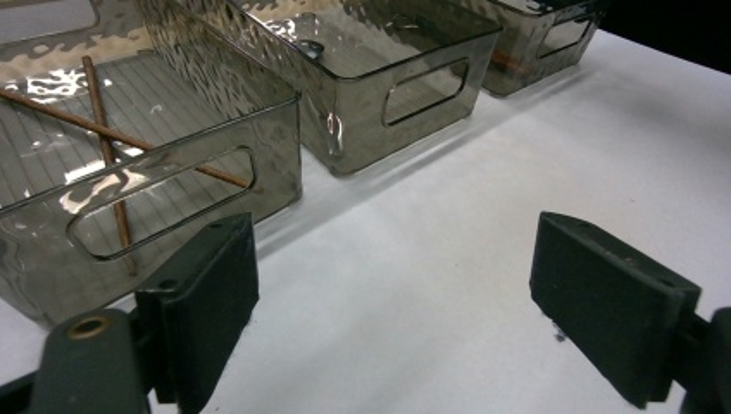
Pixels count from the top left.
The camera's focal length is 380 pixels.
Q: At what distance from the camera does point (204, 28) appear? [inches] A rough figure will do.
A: Around 10 in.
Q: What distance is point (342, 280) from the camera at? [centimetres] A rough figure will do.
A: Around 21 cm.
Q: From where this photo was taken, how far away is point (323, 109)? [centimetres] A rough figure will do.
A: Around 23 cm.
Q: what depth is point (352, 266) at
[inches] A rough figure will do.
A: Around 8 in.
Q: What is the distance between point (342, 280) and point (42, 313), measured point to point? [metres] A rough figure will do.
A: Around 0.14 m.
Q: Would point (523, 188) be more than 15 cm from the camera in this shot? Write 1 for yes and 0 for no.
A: 1
